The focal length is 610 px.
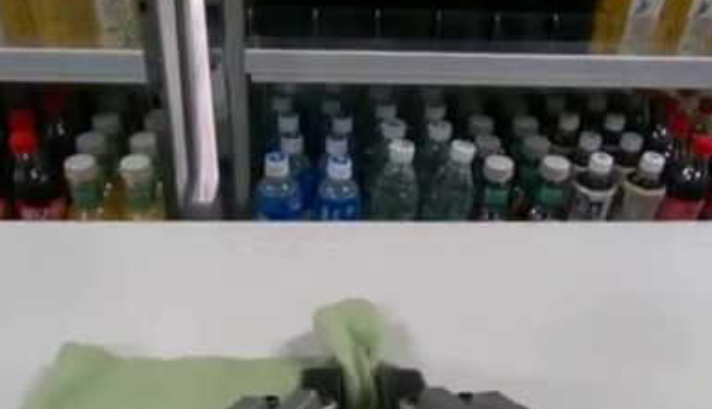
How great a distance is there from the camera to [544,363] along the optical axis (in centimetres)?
22.4

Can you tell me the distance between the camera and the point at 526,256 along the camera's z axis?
0.915 feet

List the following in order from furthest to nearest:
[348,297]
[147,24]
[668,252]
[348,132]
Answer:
[348,132], [147,24], [668,252], [348,297]

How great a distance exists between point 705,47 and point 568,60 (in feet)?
0.615

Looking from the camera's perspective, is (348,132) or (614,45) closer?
(614,45)

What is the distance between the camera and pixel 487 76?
0.757m

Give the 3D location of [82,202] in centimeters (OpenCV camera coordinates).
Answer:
(-36.3, -0.2, 79.8)

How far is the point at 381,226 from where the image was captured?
290 millimetres

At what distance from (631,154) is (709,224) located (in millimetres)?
606

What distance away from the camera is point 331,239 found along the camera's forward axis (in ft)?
0.958

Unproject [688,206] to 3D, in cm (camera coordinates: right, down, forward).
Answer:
(46.7, 0.4, 85.3)

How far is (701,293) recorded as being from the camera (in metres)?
0.267

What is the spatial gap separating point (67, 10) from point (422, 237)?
60.6cm

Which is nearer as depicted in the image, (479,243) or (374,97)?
(479,243)

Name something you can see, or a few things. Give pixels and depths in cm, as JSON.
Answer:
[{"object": "shirt", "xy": [357, 332], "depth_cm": 22.7}]

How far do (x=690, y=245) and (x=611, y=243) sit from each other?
4.1 centimetres

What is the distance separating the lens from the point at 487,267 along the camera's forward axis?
270 mm

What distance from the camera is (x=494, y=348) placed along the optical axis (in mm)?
229
